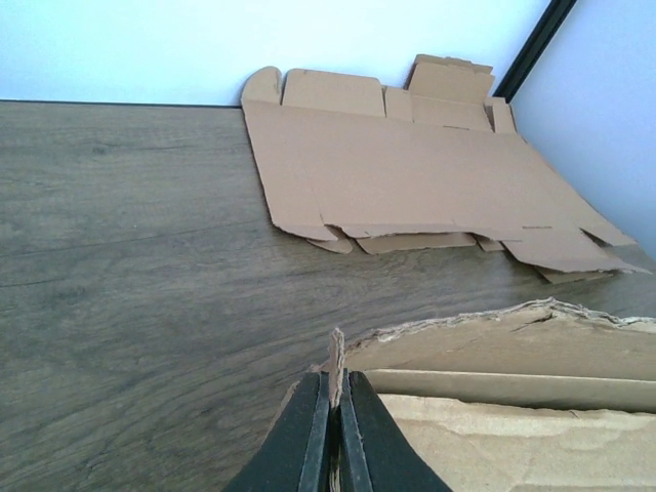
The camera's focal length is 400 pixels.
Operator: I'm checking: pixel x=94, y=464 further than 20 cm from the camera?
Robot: Yes.
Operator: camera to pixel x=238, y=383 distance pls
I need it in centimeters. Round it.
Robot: 30 cm.
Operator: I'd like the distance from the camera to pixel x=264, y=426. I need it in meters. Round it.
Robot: 0.29 m.
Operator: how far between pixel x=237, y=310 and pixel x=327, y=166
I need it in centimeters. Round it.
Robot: 25 cm.
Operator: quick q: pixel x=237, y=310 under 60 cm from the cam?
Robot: Yes.
